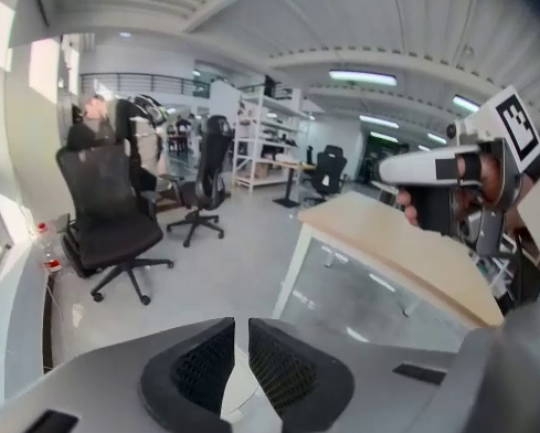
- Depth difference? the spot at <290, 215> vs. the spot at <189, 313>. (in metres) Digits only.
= 1.80
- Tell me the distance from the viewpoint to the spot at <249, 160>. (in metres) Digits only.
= 3.85
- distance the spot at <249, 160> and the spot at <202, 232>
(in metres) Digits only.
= 2.58
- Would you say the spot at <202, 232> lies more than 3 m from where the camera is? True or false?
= False
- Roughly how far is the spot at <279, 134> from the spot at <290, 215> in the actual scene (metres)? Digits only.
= 2.81
